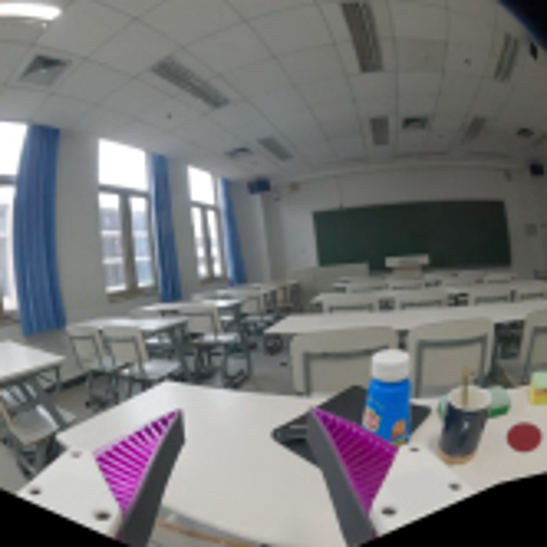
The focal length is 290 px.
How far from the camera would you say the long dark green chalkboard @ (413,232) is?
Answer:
~5.91 metres.
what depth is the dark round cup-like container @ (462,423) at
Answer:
~0.29 metres.
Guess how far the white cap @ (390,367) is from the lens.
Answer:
~0.25 metres.
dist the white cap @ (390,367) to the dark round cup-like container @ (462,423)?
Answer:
~0.19 metres.
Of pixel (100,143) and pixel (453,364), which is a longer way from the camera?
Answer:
Pixel (100,143).
